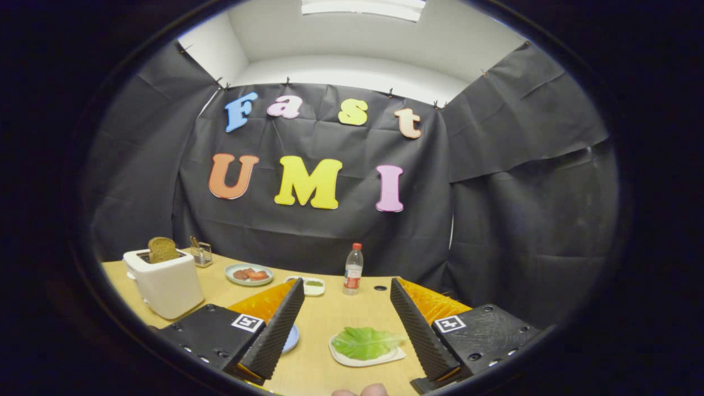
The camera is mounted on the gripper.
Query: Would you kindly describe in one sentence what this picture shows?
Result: A fisheye view past two black gripper jaws shows a wooden table with a white toaster, plates of food, a green leaf on a white dish and a plastic bottle, in front of a black curtain with colourful letters spelling "Fast UMI".
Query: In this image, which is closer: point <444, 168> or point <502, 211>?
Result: point <502, 211>
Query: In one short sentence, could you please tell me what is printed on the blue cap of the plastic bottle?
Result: The bottle's cap is actually red, and I can't make out any print on it.
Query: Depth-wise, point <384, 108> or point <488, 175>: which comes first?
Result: point <488, 175>
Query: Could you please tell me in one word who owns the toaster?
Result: Unknown
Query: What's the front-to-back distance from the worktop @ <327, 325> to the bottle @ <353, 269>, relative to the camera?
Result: roughly 23.4 centimetres
